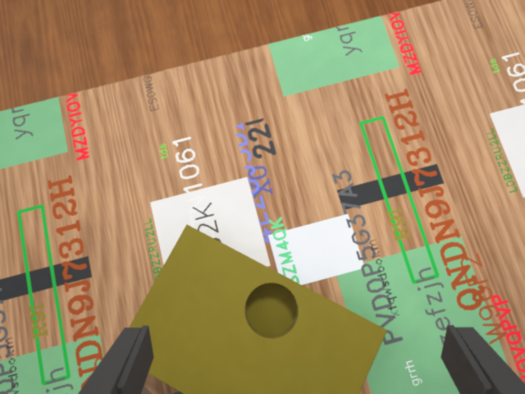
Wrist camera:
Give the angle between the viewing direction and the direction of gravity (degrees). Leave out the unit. 11
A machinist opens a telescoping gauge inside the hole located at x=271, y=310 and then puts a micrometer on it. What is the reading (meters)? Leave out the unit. 0.03
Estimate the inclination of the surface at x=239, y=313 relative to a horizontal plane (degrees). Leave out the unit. 0
